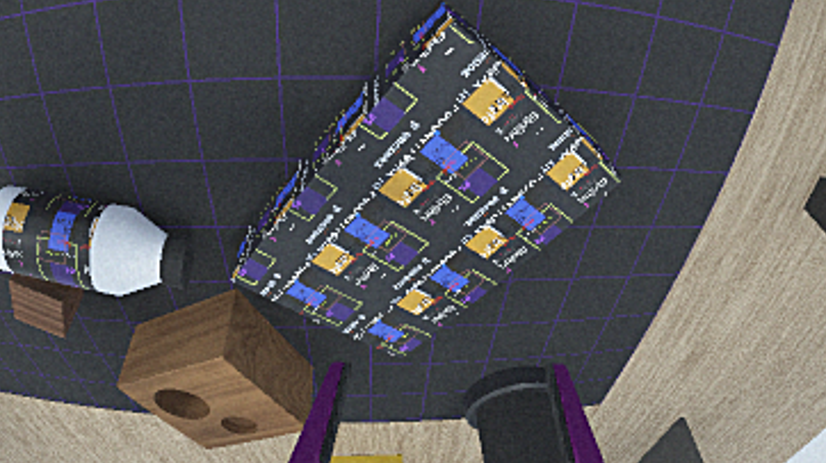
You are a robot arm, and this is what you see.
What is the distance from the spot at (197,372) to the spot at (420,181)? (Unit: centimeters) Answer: 18.6
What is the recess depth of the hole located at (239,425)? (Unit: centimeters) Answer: 0.8
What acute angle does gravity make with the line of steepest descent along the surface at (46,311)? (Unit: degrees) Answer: 89
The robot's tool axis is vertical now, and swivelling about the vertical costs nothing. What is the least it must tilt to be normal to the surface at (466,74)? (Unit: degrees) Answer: 0
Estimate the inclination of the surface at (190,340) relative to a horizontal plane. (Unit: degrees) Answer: 90
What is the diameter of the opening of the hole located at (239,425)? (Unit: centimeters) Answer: 2.8
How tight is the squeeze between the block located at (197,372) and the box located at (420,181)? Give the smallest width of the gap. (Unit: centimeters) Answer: 4.5
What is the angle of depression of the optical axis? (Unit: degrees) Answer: 50
